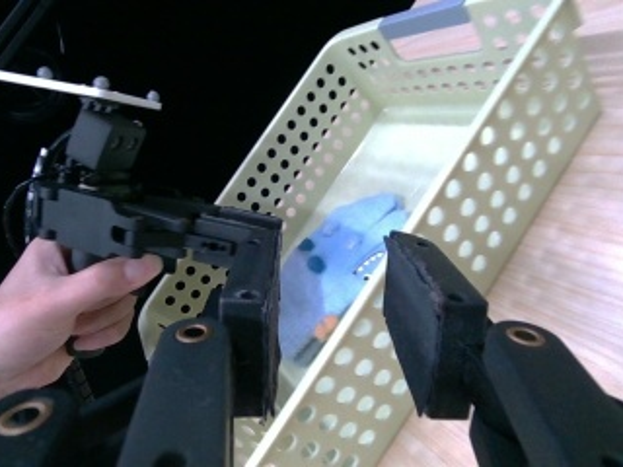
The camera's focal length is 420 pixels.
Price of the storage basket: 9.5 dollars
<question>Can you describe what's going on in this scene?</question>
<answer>A pale plastic basket with round holes sits on a light wood-grain surface, with a soft blue fabric item inside it. Black gripper jaws reach in from the bottom of the view, and a hand on the left holds another black device. The background at the upper left is very dark.</answer>
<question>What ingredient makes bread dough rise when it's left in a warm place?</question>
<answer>Yeast</answer>
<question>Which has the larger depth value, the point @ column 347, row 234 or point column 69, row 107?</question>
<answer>Point column 69, row 107.</answer>
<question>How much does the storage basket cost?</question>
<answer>9.5 dollars</answer>
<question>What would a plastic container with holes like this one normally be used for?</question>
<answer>It is normally used for storing and carrying small items.</answer>
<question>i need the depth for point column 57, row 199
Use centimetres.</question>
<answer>21.7 centimetres.</answer>
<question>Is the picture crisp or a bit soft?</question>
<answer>A bit soft and grainy</answer>
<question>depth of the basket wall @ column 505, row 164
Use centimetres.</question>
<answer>21.0 centimetres.</answer>
